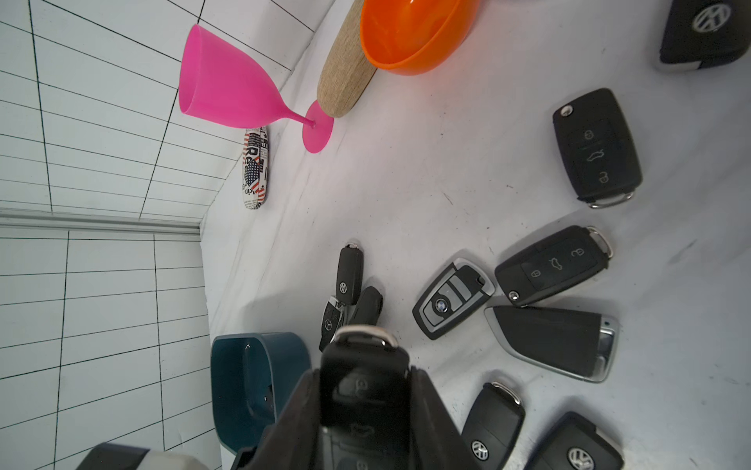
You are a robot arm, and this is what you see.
1. Splitting the image down the middle and listing items per half, on which half's list, left or right, does the black fob near (491, 429) appear?
right
2. Say the black fob near (491, 429) is blown rightward. Does it drift toward the edge or the middle of the image?
the edge
